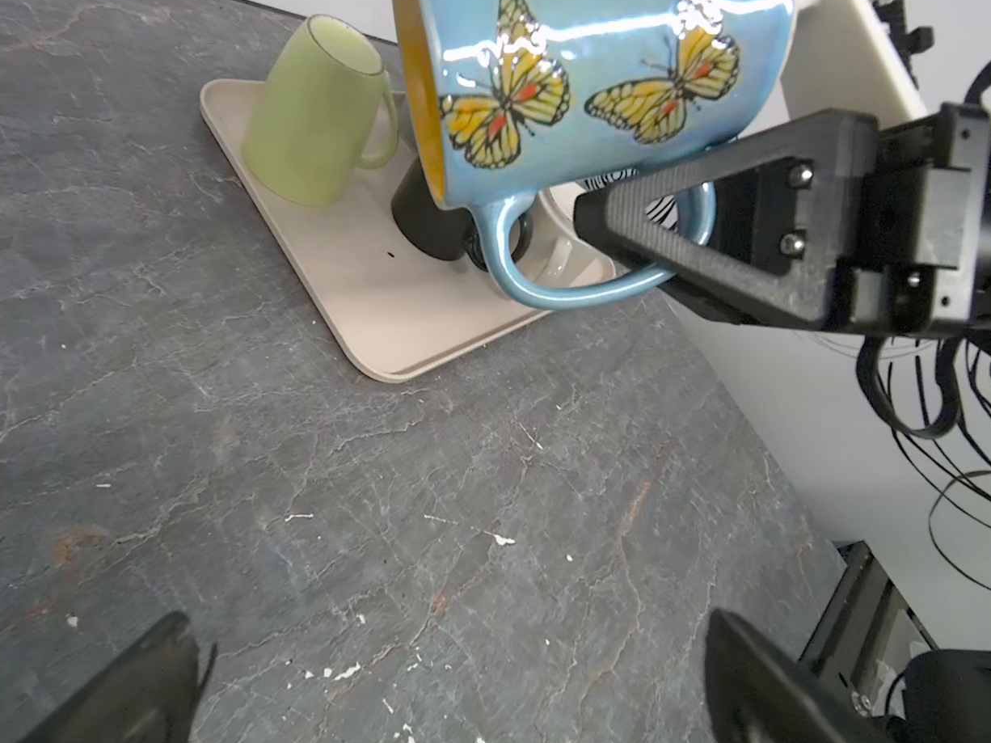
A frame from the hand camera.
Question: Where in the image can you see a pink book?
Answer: no pink book in this image

Question: green mug visible?
Answer: yes

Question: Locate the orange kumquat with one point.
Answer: no orange kumquat visible

Question: Find the tray and give the pixel.
Answer: (356, 302)

